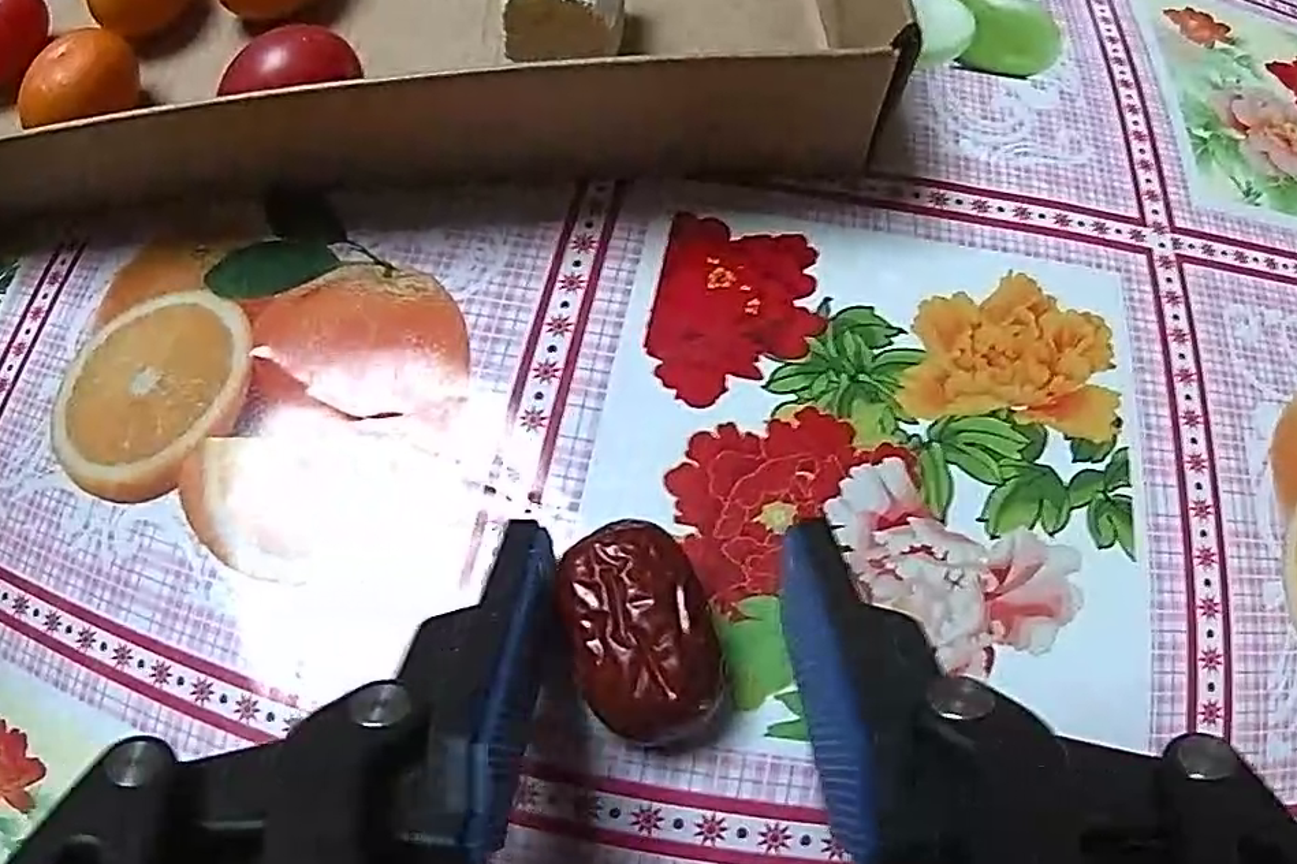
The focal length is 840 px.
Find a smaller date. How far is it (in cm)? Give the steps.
Pixel: (641, 654)
Edges: (570, 652), (715, 619)
Size in pixels = sqrt((715 - 570)**2 + (652 - 619)**2) = 149 px
Actual size ~ 2.0 cm
Distance = focal length * actual size / size in pixels = 840 * 2.0 / 149 = 11.3 cm
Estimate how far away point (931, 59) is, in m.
0.19
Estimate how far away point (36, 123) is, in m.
0.15
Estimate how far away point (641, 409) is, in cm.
14.2
